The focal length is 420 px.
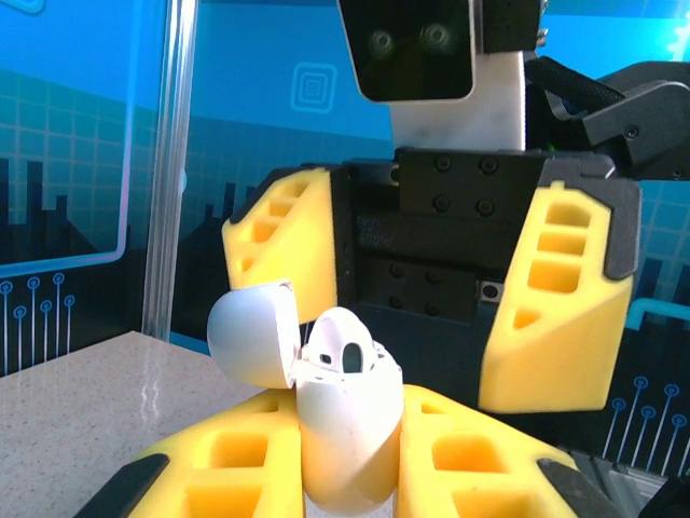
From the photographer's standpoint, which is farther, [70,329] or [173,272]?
[173,272]

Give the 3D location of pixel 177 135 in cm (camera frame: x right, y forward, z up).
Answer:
(-30.1, 75.0, 22.1)

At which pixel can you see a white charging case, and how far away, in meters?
[347, 426], 0.071 meters

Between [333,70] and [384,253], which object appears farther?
[333,70]

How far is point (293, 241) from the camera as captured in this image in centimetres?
13.4

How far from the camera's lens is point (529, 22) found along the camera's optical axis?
0.393ft

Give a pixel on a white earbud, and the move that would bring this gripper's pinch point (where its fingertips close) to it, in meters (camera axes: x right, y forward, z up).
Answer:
[343,343], offset (-0.002, -0.016, 0.019)

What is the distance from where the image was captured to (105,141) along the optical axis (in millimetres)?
656

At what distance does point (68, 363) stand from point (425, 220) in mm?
676

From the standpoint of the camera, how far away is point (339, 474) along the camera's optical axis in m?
0.07

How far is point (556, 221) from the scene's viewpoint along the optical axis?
0.377ft

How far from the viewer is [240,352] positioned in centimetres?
7.8

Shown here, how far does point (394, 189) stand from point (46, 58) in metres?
0.61

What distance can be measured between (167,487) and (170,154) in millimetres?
783

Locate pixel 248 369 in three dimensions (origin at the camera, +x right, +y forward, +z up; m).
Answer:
(-0.018, 0.079, -0.021)

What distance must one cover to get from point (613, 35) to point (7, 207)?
0.83m

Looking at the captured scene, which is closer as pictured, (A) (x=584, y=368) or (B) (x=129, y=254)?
(A) (x=584, y=368)

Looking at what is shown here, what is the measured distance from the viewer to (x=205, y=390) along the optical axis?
2.031ft

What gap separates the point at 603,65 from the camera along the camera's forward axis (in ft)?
1.82
